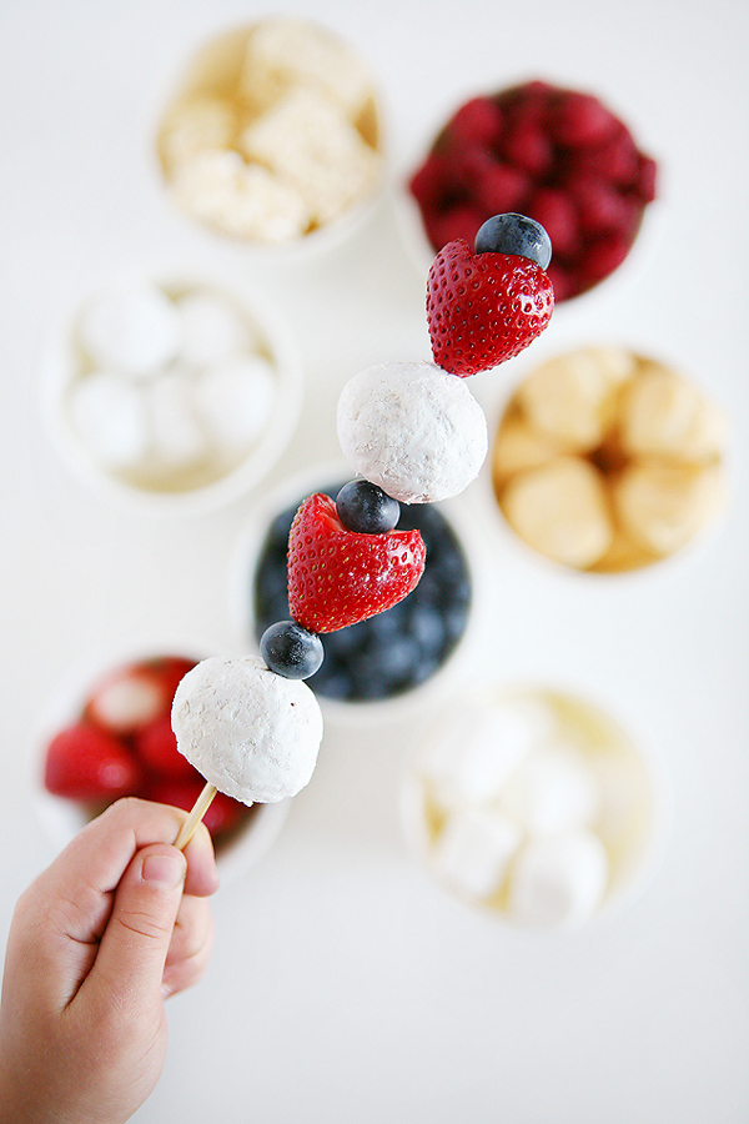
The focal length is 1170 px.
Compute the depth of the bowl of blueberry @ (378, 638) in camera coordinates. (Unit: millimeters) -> Somewhere near 421 millimeters.
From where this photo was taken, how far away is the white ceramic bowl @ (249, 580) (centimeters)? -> It's 43.5 centimeters away.
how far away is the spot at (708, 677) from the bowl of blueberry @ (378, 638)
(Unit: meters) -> It comes to 0.150 meters.
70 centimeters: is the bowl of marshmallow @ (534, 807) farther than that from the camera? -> nope
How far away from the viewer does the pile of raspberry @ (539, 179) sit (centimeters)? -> Close to 44.1 centimeters.
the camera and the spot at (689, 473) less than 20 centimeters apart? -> nope
